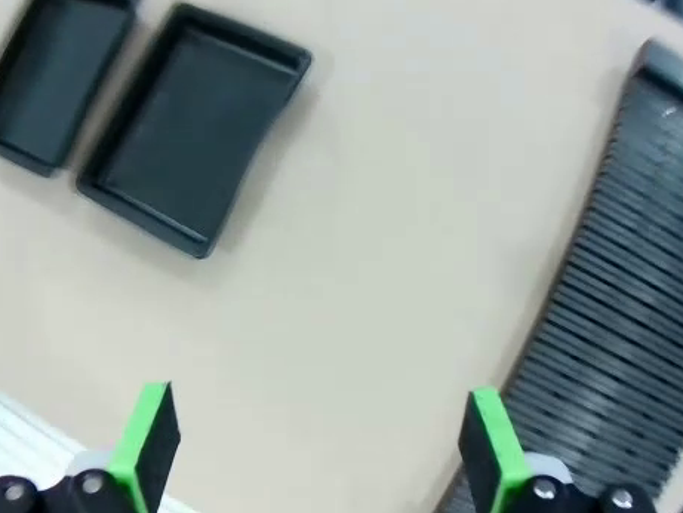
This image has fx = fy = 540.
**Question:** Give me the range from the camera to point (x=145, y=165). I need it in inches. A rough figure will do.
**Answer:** It's roughly 17 inches from the lens.

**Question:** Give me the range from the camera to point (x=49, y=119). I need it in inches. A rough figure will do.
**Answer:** It's roughly 18 inches from the lens.

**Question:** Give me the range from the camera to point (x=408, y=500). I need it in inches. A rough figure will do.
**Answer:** It's roughly 16 inches from the lens.

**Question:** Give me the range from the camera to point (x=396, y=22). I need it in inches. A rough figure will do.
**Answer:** It's roughly 17 inches from the lens.

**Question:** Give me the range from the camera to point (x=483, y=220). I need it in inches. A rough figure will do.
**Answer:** It's roughly 16 inches from the lens.

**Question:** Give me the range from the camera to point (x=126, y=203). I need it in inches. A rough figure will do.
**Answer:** It's roughly 16 inches from the lens.

